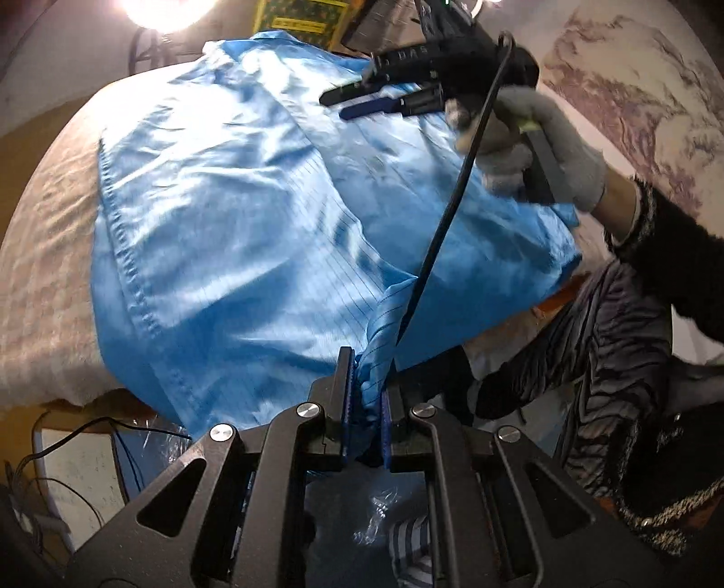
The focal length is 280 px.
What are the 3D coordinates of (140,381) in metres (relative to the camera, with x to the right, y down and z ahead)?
(-0.148, 0.063, 0.135)

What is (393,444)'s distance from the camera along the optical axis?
0.071 meters

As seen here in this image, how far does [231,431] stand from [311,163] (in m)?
0.264

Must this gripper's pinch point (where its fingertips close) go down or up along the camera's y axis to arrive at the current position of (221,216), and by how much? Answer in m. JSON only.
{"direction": "up", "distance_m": 0.093}

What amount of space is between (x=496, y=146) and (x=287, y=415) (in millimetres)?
240

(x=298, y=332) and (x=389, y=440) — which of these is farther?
(x=298, y=332)

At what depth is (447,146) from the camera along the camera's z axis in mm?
430

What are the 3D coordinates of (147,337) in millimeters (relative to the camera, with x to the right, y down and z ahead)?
(-140, 33, 141)

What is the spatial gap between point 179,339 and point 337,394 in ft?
0.411

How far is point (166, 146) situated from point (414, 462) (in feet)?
1.145

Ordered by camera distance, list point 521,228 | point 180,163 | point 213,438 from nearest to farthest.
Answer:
point 213,438 → point 180,163 → point 521,228

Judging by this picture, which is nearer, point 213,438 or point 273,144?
point 213,438

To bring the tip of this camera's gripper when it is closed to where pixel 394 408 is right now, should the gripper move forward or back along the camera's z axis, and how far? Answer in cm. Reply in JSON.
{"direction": "back", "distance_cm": 4.7}

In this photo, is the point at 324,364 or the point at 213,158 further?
the point at 213,158

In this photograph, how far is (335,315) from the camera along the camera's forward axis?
18.2 cm

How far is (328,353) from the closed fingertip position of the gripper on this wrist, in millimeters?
44

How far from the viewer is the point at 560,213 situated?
47.6cm

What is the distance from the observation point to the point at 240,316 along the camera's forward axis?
0.171 metres

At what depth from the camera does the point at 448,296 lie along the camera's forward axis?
0.810 feet

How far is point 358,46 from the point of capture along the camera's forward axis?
0.786 meters

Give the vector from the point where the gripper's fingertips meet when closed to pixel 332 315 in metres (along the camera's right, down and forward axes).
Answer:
(-0.019, -0.016, 0.051)

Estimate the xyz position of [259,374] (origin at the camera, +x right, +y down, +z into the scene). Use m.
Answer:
(-0.064, 0.055, 0.161)

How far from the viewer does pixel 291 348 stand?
0.550ft

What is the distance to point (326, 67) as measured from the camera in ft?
1.555

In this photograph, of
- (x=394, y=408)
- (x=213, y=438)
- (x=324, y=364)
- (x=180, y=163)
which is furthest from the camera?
(x=180, y=163)

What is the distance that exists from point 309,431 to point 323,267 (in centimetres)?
14.0

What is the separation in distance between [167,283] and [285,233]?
100 mm
